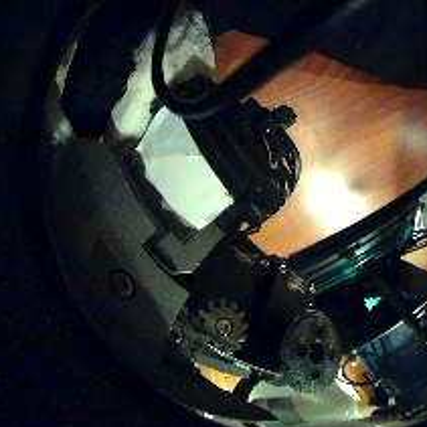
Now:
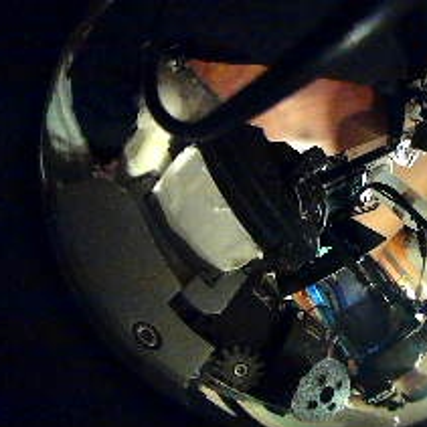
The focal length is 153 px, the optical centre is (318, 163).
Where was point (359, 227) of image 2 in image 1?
[412, 271]
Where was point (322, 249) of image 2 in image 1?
[371, 300]
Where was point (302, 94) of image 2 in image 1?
[359, 118]
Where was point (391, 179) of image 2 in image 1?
out of view
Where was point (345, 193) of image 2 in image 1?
[396, 235]
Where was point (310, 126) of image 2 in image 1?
[371, 166]
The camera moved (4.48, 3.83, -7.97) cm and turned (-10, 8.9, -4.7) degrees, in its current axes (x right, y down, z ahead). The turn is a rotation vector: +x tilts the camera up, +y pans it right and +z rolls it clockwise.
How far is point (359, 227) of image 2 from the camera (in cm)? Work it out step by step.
In image 1: (412, 271)
Lens distortion: too large to triangulate
Depth by eye ≈ 51.8 cm
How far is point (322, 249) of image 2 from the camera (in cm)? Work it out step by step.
In image 1: (371, 300)
Lens distortion: too large to triangulate
Depth by eye ≈ 47.6 cm
